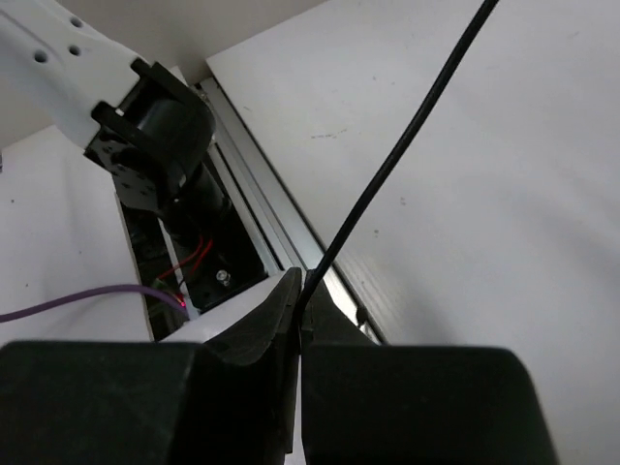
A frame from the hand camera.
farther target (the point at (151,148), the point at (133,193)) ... The point at (133,193).
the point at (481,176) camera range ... 35.2 centimeters.
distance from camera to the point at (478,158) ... 36.4 centimeters.
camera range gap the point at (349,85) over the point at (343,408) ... 43.2 centimeters.
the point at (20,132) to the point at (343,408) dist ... 66.2 centimeters.
